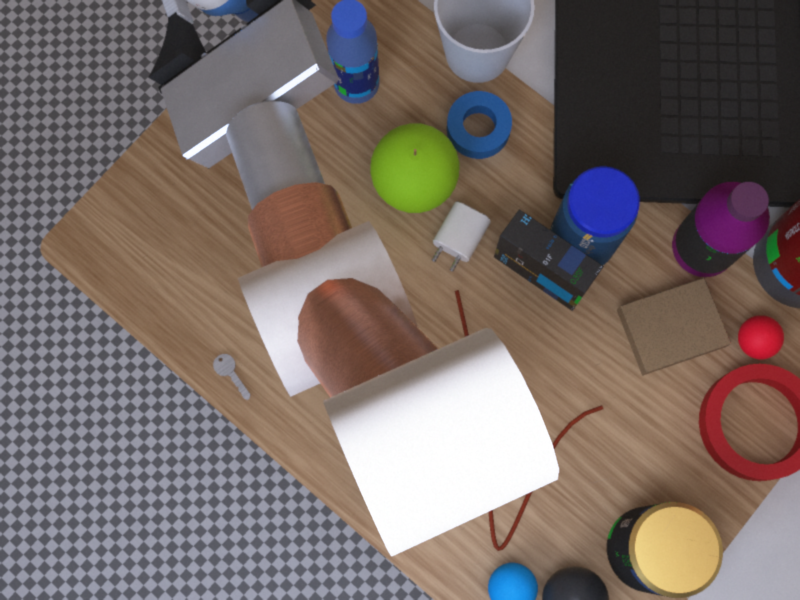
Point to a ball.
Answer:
[761, 337]

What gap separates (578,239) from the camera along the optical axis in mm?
937

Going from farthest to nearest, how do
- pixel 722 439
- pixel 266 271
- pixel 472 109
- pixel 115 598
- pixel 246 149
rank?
1. pixel 115 598
2. pixel 472 109
3. pixel 722 439
4. pixel 246 149
5. pixel 266 271

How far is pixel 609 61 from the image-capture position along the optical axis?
3.481 feet

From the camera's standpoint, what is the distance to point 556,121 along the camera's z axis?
1049 millimetres

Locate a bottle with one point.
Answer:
(353,52)

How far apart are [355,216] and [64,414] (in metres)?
0.813

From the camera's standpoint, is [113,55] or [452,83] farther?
[113,55]

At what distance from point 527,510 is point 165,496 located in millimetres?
805

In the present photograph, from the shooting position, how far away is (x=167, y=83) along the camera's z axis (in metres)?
0.733

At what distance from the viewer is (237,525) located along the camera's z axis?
1622mm

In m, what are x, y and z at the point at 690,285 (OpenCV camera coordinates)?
(0.265, -0.013, 1.003)

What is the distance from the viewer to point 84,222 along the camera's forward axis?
3.420 feet

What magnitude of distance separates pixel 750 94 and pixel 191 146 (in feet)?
1.929

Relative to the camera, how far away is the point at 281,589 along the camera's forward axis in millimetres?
1602

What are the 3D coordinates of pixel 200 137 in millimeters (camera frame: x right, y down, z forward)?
(-128, -104, 708)

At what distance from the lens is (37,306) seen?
169.7cm

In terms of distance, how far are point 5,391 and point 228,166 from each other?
79.8 cm

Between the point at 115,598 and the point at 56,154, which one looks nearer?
the point at 115,598
